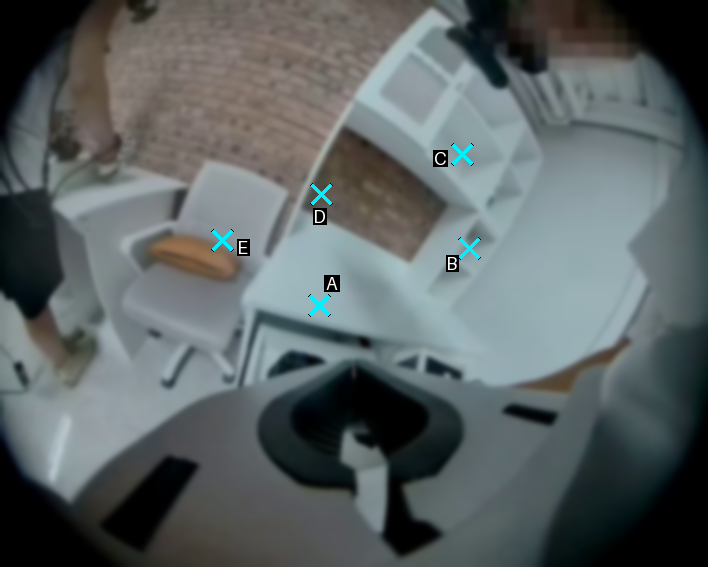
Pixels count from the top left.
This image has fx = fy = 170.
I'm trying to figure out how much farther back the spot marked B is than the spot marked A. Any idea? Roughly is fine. Around 55 centimeters
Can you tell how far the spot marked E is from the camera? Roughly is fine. Around 64 centimeters
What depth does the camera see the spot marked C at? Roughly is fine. Around 69 centimeters
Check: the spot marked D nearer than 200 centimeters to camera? Yes
